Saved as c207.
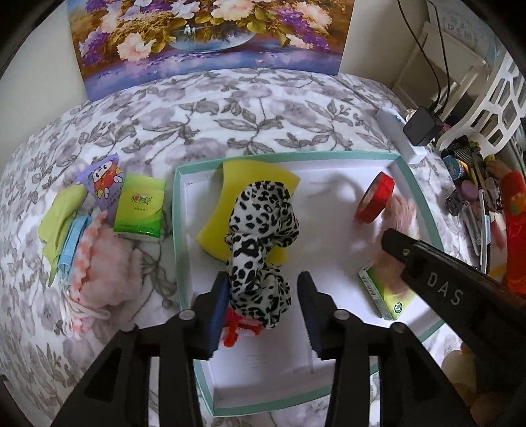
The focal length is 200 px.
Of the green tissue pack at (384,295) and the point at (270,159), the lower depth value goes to the green tissue pack at (384,295).
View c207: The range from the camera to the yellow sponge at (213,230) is one hundred sixty millimetres.
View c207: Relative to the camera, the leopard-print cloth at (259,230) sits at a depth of one hundred nineteen millimetres.
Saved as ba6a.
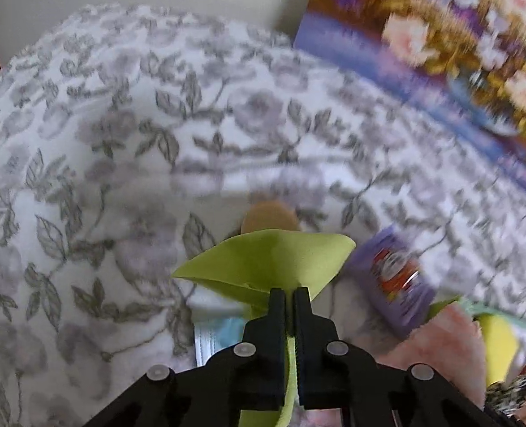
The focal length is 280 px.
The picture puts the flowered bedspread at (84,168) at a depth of two hundred thirty millimetres.
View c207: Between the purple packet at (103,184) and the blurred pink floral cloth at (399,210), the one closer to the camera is the blurred pink floral cloth.
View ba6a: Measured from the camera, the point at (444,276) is two hundred forty-five millimetres away.
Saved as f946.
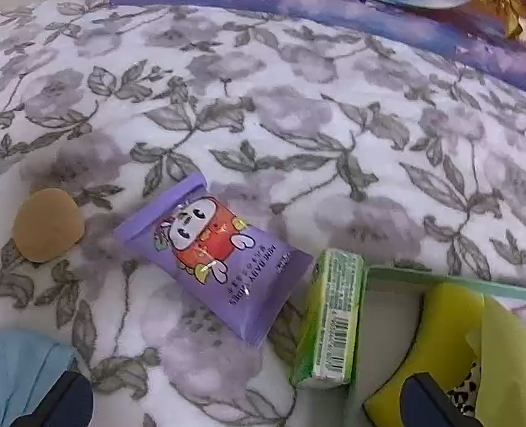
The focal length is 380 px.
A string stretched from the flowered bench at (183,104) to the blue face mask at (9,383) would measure two hundred twenty-three millimetres.
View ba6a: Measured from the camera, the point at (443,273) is two hundred forty-six millimetres away.
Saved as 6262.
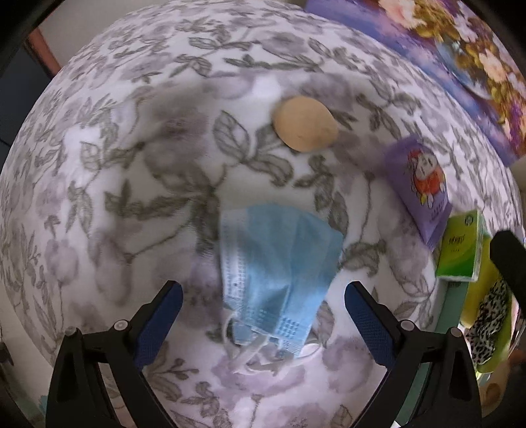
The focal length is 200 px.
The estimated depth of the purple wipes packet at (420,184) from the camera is one hundred twenty-three millimetres.
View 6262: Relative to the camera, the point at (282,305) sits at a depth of one hundred four millimetres.
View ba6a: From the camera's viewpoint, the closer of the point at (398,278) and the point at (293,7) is the point at (398,278).
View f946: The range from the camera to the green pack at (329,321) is one hundred sixty-eight millimetres.
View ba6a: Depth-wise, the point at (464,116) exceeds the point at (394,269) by one hundred twenty-five millimetres.
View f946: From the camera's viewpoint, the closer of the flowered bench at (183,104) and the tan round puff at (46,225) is the tan round puff.
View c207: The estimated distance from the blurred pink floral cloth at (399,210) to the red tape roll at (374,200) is twenty-nine millimetres.
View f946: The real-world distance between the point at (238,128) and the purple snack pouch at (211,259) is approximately one hundred twenty-one millimetres.
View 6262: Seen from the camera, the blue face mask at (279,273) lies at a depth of one hundred eight millimetres.
